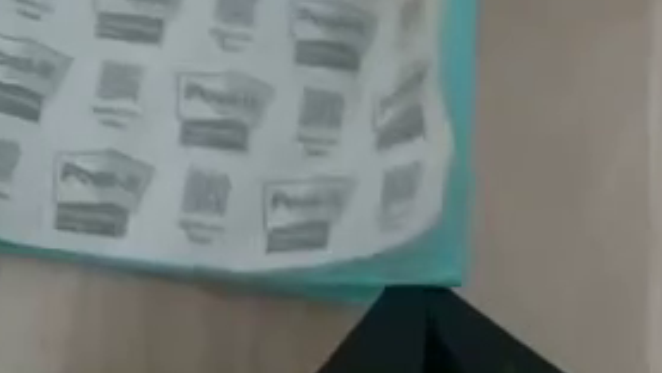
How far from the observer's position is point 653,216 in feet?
0.46

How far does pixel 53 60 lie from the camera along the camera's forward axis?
0.388ft

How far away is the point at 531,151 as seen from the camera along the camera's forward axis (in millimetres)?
137

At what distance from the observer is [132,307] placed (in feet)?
0.37

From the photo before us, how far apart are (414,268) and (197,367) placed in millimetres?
35

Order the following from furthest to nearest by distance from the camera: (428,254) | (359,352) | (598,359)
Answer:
(598,359) > (428,254) > (359,352)

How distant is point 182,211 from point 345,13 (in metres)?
0.04

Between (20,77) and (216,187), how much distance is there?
0.03 metres

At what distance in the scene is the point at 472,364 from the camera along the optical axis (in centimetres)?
8.0

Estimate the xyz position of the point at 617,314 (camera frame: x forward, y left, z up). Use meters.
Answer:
(0.133, -0.050, -0.022)

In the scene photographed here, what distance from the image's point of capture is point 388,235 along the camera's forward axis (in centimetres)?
10.9

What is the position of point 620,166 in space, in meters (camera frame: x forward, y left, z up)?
(0.141, -0.053, 0.004)

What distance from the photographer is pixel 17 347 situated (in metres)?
0.11

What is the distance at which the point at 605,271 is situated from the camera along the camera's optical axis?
5.31 inches

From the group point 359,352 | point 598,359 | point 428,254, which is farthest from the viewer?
point 598,359

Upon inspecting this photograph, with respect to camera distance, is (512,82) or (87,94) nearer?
(87,94)

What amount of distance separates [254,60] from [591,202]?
0.07 m

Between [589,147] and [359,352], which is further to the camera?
[589,147]

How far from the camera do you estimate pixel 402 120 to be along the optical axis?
112 mm

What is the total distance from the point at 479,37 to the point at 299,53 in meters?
0.04

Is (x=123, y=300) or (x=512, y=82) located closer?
(x=123, y=300)

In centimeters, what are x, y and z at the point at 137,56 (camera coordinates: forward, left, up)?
(12.0, 3.0, 2.0)
